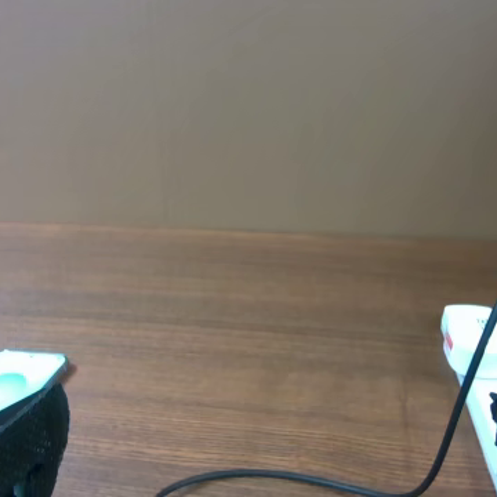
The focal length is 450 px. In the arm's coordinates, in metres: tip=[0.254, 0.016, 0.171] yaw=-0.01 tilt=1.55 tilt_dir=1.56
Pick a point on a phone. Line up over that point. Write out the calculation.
Phone: pixel (17, 373)
Where the gripper would land: below the image
Error right in the image ≈ -0.219 m
Error up in the image ≈ 0.212 m
Image right, in the arm's axes = (cos(yaw), sin(yaw)) = (cos(-0.01), sin(-0.01)) = (1.000, -0.010)
Image up, in the arm's axes = (-sin(yaw), cos(yaw)) = (0.010, 1.000)
Move = error right × image right + error up × image up = -0.219 × (1.000, -0.010) + 0.212 × (0.010, 1.000) = (-0.217, 0.214) m
Target = tip + move = (0.254, 0.016) + (-0.217, 0.214) = (0.037, 0.230) m
Distance to move = √((-0.217)² + 0.214²) = 0.305 m
Lined up already (within 0.02 m)? 0.305 ≥ 0.02, so no
